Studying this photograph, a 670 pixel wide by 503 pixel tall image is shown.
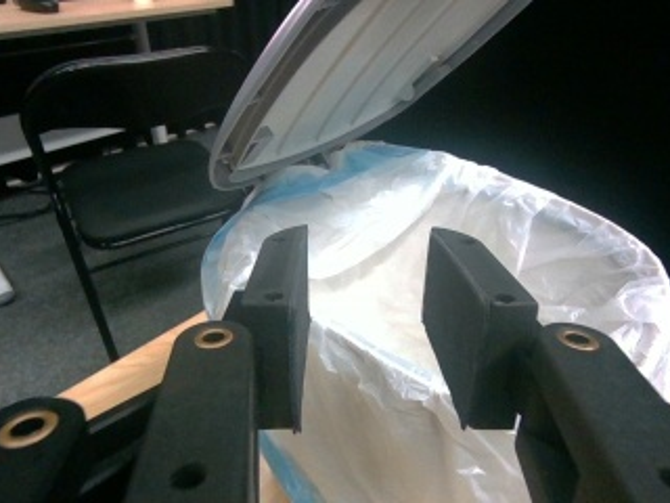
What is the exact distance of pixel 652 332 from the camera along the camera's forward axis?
0.659ft

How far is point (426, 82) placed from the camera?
0.29m

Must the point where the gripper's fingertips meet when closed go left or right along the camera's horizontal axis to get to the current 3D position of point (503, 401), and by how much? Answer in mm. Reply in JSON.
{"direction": "right", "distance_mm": 23}

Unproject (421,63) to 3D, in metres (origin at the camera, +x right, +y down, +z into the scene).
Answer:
(0.052, -0.113, 0.275)

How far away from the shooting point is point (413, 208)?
31.6cm

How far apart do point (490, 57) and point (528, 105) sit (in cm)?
18.1

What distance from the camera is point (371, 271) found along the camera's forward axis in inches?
12.07

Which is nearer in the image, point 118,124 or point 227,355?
point 227,355

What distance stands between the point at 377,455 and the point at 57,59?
1858mm

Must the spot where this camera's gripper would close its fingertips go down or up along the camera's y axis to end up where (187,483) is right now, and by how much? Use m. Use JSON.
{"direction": "down", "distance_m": 0.018}

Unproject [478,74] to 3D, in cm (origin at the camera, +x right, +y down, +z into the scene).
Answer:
(43.8, -54.1, 139.2)

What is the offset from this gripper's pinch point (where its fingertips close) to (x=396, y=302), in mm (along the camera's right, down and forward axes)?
(35, 28, 199)

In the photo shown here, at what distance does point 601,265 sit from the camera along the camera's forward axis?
0.27 metres

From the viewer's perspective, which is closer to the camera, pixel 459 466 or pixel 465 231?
pixel 459 466

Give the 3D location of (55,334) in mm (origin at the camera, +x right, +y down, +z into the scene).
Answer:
(-789, 234, 1261)

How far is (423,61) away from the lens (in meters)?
0.28

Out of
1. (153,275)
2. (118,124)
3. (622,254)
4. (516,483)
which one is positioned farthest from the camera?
(153,275)

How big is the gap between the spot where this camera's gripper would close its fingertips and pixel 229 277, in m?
0.13

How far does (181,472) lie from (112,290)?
4.859 feet

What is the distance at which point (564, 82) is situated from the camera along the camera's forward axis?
123.7 cm

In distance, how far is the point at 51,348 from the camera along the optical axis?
1.22 metres

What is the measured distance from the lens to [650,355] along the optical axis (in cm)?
18.9

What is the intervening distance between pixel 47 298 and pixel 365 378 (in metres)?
1.48

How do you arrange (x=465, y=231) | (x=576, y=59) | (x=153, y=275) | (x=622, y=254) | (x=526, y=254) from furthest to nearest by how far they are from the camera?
(x=153, y=275)
(x=576, y=59)
(x=465, y=231)
(x=526, y=254)
(x=622, y=254)

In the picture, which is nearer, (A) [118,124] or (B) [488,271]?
(B) [488,271]

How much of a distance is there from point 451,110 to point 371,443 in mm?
1469

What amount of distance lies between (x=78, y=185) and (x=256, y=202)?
984mm
